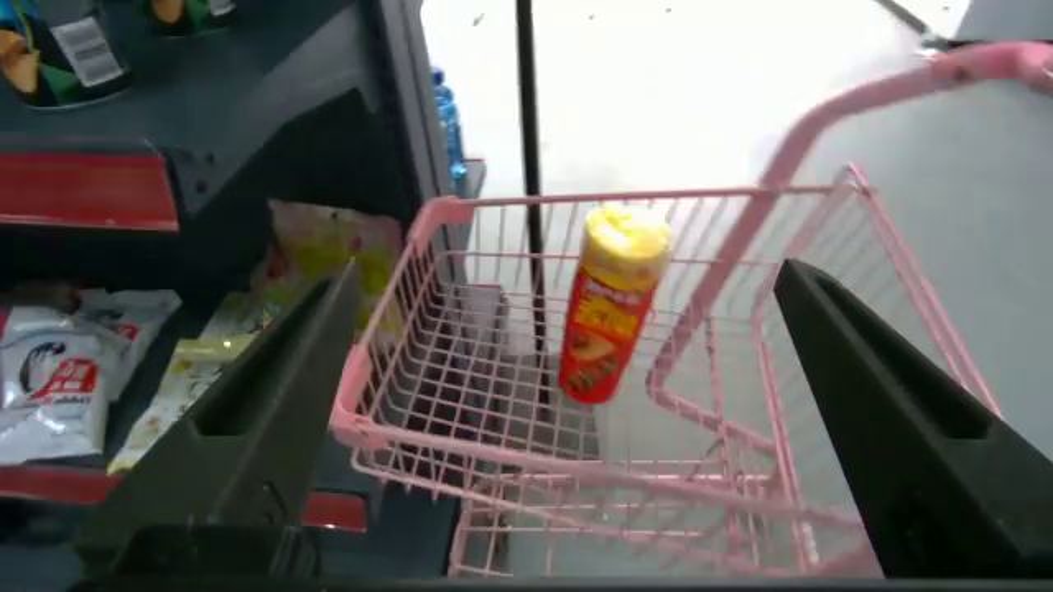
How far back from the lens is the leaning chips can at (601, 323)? About 46.7 cm from the camera.
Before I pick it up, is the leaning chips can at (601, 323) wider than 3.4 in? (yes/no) no
